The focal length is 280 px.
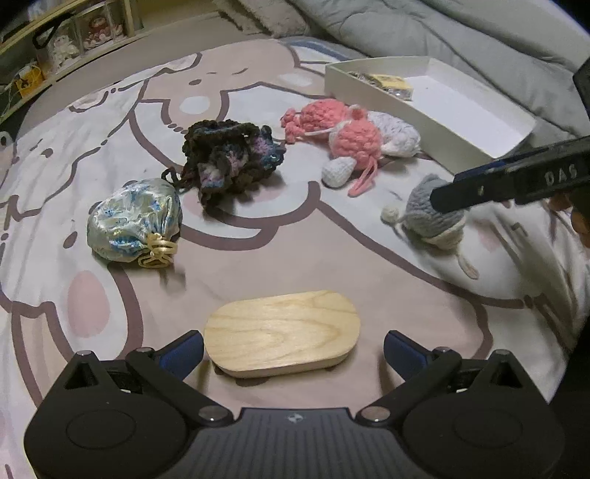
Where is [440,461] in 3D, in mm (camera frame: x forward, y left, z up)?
(39, -30, -39)

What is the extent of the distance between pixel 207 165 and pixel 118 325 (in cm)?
14.3

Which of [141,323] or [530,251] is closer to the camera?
[141,323]

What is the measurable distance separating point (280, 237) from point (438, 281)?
0.127 m

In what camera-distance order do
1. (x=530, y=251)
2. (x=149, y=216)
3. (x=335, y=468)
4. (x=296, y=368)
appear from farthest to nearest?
(x=530, y=251)
(x=149, y=216)
(x=296, y=368)
(x=335, y=468)

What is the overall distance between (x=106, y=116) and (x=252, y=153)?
0.326 meters

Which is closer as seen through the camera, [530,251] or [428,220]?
[428,220]

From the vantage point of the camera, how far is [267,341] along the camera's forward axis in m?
0.146

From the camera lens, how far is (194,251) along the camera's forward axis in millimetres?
197

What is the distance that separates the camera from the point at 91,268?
18.2cm

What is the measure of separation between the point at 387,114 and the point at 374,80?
0.376 ft

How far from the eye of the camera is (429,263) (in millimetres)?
201

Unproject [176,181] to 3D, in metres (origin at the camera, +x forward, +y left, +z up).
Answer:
(0.220, 0.104, 0.078)

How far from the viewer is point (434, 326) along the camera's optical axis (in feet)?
0.564

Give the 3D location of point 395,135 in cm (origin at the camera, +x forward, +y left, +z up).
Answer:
(25.5, -10.8, 14.3)

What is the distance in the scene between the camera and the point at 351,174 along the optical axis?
25.6cm

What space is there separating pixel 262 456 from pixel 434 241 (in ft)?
0.666

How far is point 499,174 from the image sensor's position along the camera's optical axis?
0.110 m

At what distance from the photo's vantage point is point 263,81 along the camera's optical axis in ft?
1.192

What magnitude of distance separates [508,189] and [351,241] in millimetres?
124

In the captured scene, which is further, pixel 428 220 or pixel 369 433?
pixel 428 220

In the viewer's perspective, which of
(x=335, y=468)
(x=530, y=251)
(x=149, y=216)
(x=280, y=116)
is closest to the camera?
(x=335, y=468)

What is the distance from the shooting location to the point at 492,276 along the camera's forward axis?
19.6 cm
